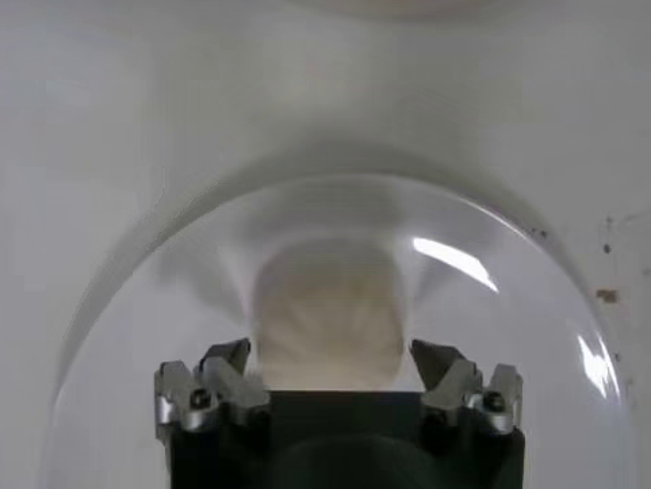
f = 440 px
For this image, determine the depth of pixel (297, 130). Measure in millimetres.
About 253mm.
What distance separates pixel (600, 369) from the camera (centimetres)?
Around 26.5cm.
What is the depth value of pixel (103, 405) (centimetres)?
Close to 22.1cm.
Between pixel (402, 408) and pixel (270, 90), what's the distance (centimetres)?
About 18.3cm.
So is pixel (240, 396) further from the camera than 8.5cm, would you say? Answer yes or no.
yes
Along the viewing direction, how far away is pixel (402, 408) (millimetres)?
158mm from the camera.
